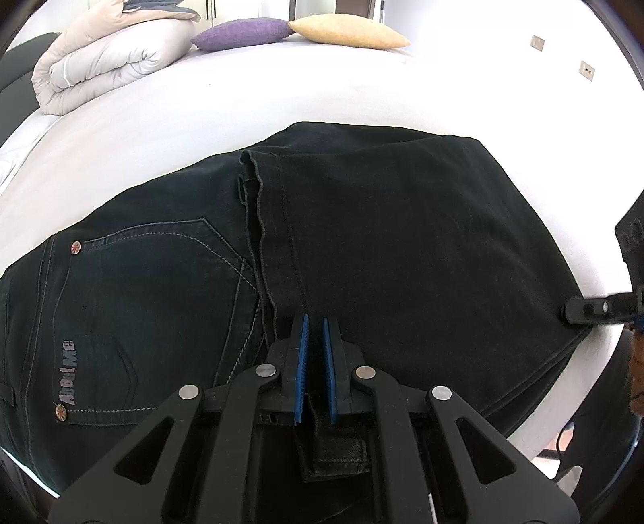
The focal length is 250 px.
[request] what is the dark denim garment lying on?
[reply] a white bed
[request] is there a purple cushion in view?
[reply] yes, there's a purple one towards the back.
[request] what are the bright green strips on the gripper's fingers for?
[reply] the strips on the fingers are actually blue, not green, and they look like they're there for gripping.
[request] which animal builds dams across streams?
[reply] a beaver
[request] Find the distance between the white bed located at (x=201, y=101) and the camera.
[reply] 280 mm
